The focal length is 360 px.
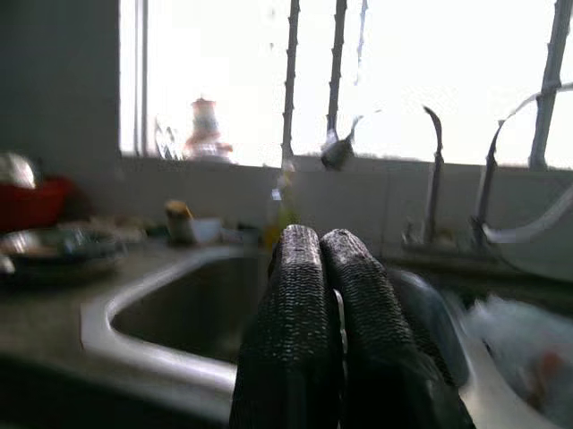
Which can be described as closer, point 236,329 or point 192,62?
point 236,329

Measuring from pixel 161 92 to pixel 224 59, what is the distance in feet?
0.680

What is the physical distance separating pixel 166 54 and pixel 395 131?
0.646 metres

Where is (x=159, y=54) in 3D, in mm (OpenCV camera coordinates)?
(-343, -426, 997)

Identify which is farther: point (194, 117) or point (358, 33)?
point (194, 117)

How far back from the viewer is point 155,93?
1.019 meters

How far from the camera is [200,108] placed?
3.247ft

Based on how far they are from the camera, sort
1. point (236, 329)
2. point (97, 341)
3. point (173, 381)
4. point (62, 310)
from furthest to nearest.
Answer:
point (236, 329) → point (62, 310) → point (97, 341) → point (173, 381)

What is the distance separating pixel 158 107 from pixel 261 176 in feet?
1.310

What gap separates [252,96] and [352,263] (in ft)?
3.011

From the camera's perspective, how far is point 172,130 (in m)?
1.025

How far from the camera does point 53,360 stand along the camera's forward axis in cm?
34.4

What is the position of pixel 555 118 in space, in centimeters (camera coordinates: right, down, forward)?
(55.8, -19.0, 74.9)

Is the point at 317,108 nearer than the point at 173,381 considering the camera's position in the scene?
No

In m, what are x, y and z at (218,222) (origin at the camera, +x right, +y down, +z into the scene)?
(-0.149, 0.028, 0.823)

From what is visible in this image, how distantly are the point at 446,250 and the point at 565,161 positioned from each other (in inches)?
13.96

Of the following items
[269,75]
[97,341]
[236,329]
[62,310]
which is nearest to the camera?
[97,341]

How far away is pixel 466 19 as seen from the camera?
758mm

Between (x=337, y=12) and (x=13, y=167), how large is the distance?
823 mm

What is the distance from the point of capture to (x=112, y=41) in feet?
3.116

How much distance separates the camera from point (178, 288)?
2.024ft

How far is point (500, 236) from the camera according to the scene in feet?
1.833

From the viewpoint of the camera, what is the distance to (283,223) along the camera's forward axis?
2.567ft
